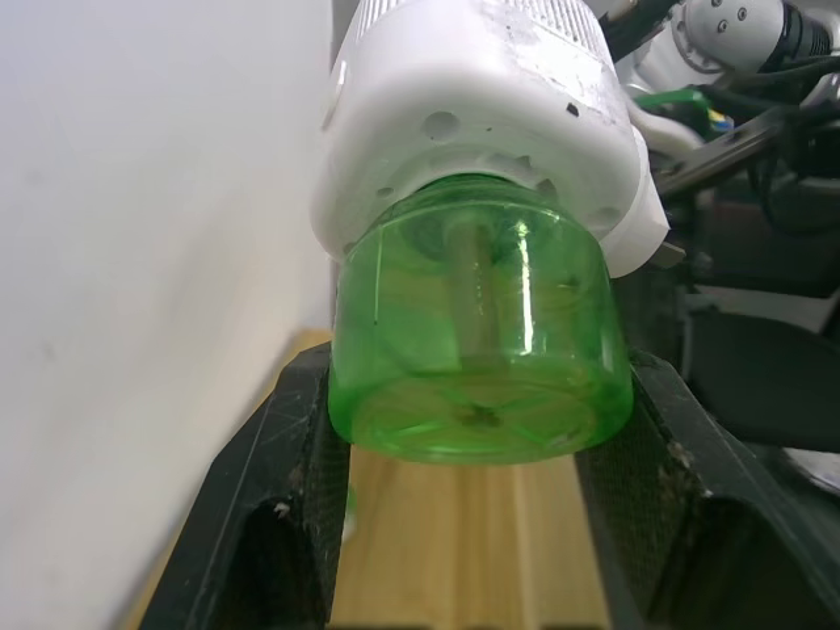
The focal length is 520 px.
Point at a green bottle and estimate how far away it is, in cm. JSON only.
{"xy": [479, 353], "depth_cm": 6.0}
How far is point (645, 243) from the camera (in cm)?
9.5
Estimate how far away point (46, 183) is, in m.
0.22
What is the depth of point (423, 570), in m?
0.35
